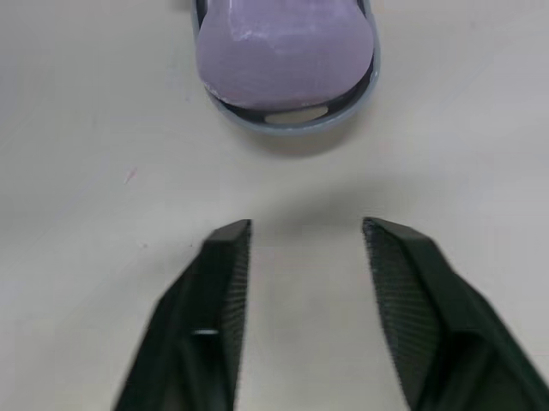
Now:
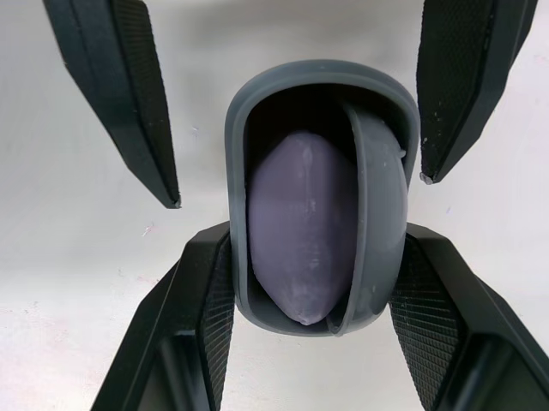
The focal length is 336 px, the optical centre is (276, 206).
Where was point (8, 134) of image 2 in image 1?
out of view
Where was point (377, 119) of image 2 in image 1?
moved
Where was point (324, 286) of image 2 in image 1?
moved
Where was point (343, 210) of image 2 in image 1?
moved
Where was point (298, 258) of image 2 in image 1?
moved
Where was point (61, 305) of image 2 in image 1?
out of view
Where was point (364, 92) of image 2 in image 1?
moved
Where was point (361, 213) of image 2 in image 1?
moved
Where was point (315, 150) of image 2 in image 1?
out of view
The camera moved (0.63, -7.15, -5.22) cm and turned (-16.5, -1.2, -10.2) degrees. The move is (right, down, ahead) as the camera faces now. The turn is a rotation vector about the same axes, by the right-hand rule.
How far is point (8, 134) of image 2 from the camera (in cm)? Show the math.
Same point in image 1: out of view, so can't triangulate
Depth by eye ≈ 13.9 cm
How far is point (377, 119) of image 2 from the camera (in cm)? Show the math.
Same point in image 1: it moved, so can't triangulate
Depth by eye ≈ 7.2 cm
